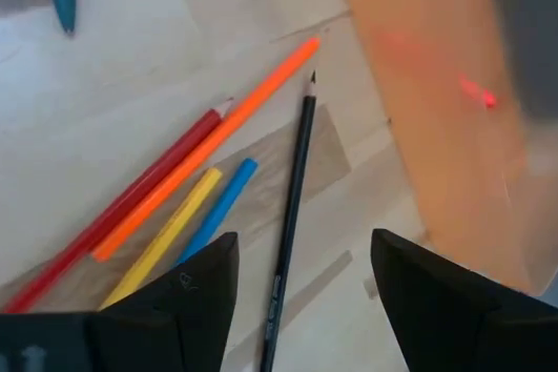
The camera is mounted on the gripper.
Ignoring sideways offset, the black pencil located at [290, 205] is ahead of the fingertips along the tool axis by 79 mm.
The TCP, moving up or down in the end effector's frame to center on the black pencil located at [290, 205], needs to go 20 mm down.
